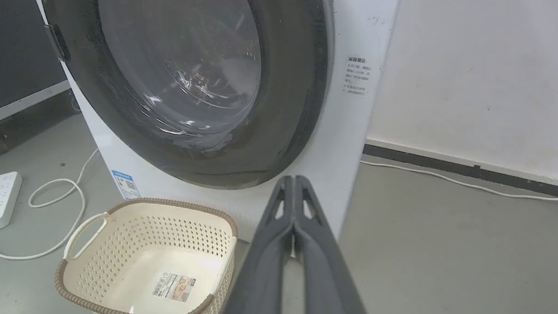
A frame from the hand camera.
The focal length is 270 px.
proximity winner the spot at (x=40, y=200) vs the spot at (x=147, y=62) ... the spot at (x=147, y=62)
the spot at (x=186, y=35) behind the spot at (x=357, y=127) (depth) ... 7.8 cm
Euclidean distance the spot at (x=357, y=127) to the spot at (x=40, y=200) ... 96.0 cm
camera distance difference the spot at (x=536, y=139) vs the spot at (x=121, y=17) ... 30.2 cm
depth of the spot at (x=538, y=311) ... 53.3 cm
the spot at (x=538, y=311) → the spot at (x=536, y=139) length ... 49.8 cm
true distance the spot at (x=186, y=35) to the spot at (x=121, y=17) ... 11.5 cm
